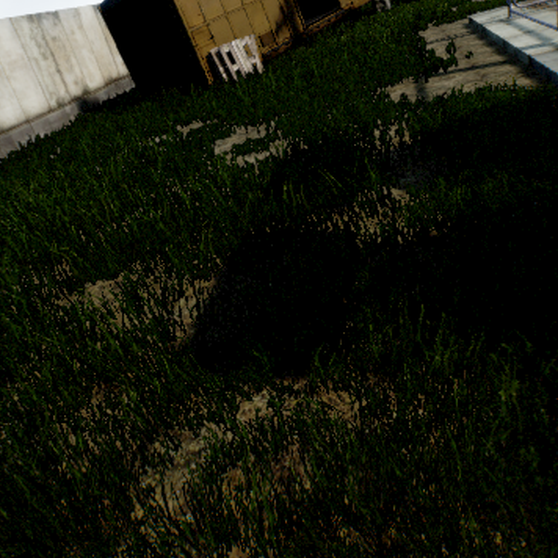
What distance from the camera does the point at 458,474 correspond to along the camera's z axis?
228 cm

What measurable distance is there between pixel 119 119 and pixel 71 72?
4819 millimetres

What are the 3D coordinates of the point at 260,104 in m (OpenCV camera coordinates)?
(-0.39, -3.69, 10.03)

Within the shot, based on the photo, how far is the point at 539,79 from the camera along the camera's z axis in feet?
22.9

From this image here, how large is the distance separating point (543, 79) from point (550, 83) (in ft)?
3.26

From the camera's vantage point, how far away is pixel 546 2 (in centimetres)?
1122

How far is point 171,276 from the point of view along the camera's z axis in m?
4.76

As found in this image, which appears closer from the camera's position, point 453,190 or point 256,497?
point 256,497

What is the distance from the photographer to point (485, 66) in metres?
8.42

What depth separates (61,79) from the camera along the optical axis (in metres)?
15.7

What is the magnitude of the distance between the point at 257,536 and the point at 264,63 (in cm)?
1531

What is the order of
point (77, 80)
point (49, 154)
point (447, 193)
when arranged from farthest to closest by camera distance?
point (77, 80) > point (49, 154) > point (447, 193)

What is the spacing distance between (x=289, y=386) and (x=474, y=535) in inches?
49.8

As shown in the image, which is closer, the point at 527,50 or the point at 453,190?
the point at 453,190

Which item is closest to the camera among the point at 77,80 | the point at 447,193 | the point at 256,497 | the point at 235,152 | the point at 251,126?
the point at 256,497

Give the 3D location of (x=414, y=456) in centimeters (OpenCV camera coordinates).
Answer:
(60, 77, 244)

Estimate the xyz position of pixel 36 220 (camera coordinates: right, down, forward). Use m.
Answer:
(-3.17, -0.80, 6.34)

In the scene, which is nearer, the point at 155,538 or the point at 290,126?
the point at 155,538

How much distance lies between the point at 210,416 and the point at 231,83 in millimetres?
11979

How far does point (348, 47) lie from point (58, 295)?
10.5 m

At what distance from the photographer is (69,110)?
16.0 meters

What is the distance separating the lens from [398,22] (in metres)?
14.7

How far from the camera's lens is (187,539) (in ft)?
8.33
